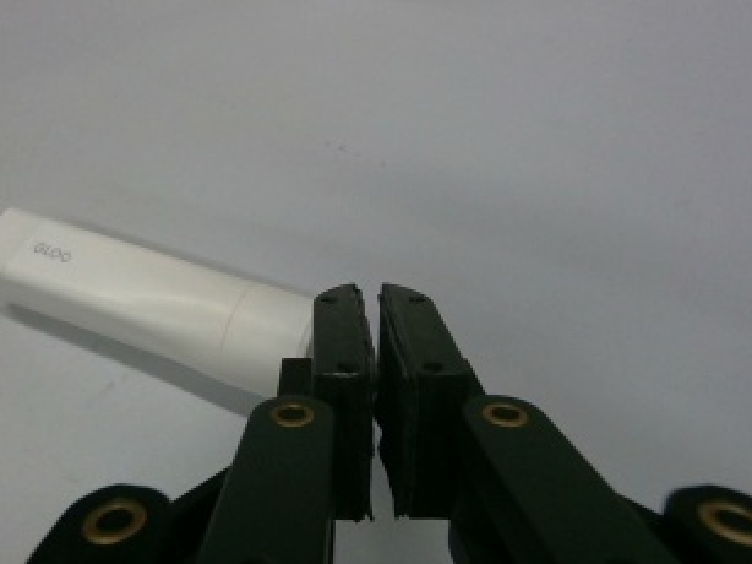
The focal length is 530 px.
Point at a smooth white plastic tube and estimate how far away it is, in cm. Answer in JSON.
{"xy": [224, 324], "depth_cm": 11.6}
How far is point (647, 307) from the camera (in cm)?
13.8
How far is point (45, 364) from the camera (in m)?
0.133
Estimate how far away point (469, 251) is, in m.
0.148
